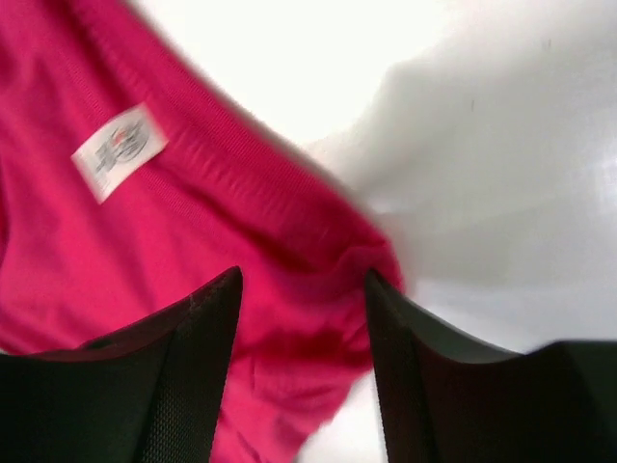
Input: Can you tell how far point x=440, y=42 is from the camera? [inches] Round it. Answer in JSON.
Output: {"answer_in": 4}
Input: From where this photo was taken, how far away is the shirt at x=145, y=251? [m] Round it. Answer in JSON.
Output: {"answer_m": 0.19}
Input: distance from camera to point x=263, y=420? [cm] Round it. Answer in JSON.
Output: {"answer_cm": 22}
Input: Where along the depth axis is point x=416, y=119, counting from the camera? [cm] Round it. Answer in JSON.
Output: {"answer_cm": 11}
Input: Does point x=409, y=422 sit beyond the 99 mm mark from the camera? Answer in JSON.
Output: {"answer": false}
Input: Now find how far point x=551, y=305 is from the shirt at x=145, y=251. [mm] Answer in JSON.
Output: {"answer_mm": 181}
